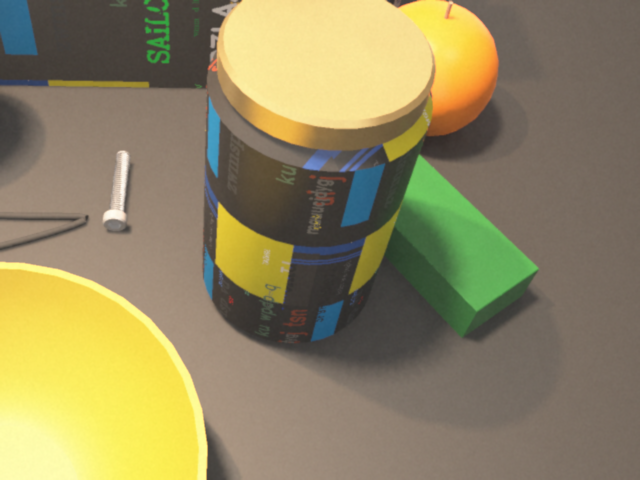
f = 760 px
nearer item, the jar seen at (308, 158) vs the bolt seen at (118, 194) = The jar
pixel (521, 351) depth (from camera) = 39.3 centimeters
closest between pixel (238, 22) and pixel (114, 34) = Pixel (238, 22)
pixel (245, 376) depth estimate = 36.3 centimeters
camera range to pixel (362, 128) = 26.1 centimeters
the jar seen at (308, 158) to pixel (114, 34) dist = 22.0 centimeters
